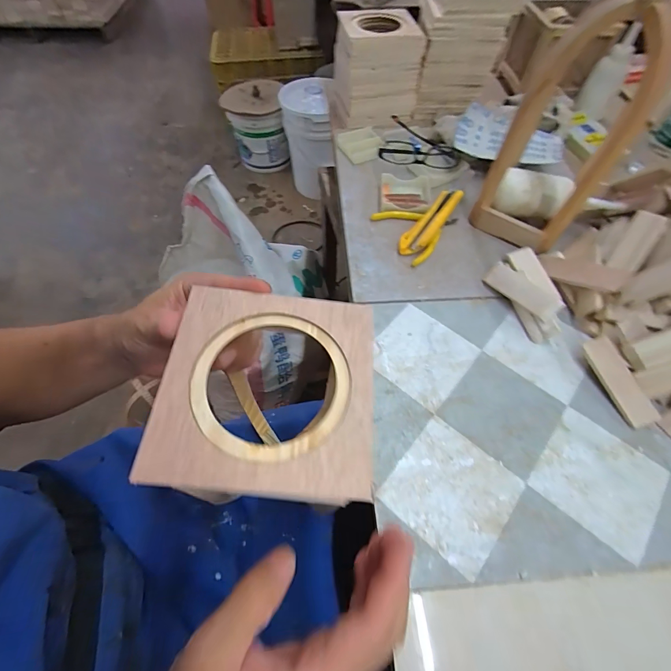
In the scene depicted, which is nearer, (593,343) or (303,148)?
(593,343)

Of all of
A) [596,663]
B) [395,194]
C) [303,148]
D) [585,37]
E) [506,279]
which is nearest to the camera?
[596,663]

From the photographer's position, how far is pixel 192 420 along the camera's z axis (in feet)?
0.643

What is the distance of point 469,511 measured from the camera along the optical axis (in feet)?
1.079

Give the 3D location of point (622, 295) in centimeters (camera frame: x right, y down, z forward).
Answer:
(33.4, -4.6, 40.8)

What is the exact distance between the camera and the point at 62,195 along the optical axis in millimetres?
1667

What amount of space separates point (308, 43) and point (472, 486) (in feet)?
7.098

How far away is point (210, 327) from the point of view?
22.7 cm

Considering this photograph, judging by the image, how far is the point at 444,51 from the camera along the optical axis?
1.997ft

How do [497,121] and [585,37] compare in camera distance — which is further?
[497,121]

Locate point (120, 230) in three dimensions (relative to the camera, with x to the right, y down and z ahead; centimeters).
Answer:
(-101.3, -49.6, 165.4)

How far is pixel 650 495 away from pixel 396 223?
1.410 ft

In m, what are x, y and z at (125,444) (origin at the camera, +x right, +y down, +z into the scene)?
(-0.243, 0.127, 0.407)

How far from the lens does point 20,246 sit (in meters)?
1.635

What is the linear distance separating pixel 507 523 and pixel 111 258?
187.2 centimetres

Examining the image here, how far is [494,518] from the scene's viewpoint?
1.073ft

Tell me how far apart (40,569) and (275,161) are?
172.9 centimetres

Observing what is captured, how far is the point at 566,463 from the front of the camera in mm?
355

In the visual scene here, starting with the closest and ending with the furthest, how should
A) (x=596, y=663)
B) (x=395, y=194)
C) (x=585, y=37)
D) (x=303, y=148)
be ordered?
(x=596, y=663), (x=585, y=37), (x=395, y=194), (x=303, y=148)

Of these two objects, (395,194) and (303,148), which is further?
(303,148)

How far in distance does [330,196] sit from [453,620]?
2.033ft

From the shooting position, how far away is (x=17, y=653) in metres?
0.215

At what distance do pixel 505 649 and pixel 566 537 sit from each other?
109 mm
